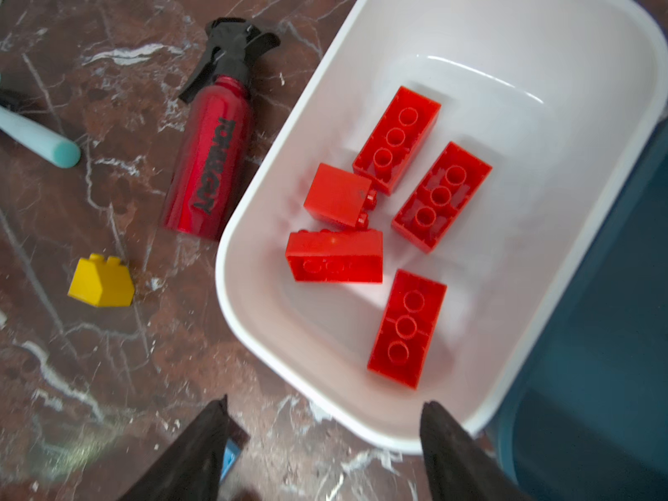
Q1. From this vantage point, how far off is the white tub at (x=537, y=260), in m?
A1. 0.157 m

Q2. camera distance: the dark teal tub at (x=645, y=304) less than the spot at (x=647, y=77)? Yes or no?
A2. no

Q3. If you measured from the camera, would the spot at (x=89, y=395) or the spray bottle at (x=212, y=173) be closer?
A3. the spray bottle at (x=212, y=173)

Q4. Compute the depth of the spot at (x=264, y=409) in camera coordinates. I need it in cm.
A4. 21.1 cm

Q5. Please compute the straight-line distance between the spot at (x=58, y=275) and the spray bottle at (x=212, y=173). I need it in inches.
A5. 7.9 in

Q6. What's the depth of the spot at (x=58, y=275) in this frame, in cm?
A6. 25.8 cm

